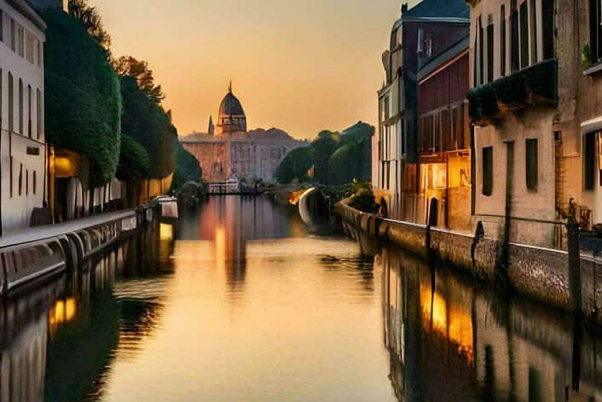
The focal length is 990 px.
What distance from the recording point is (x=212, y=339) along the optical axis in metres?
17.5

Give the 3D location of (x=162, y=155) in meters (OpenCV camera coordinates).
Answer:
(-10.82, -3.52, 76.46)

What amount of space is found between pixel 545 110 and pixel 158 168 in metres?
53.2

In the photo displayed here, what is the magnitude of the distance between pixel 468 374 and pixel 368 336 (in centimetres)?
361

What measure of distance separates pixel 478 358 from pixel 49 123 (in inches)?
1336

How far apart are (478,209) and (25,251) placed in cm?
1542

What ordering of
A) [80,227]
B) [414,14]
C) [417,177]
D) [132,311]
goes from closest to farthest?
[132,311], [80,227], [417,177], [414,14]

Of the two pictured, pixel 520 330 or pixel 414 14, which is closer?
pixel 520 330

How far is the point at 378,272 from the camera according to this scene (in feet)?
98.5

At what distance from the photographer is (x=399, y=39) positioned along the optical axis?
53630mm

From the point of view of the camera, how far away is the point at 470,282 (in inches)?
1020

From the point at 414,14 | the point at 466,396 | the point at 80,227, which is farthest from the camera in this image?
the point at 414,14

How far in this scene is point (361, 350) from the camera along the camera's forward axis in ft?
54.2

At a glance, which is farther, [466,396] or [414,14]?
[414,14]

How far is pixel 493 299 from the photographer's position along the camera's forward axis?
22.5 meters

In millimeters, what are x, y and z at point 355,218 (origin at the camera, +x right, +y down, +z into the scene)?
(3019, 921, 55413)

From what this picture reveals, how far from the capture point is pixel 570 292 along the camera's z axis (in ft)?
58.2

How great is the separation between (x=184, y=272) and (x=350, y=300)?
850cm

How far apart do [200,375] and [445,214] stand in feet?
77.6

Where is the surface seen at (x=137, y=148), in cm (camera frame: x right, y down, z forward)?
(-1054, -340, 6307)

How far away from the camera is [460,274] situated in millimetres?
27752

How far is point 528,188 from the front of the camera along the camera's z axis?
27.2 metres

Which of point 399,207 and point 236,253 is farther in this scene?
point 399,207
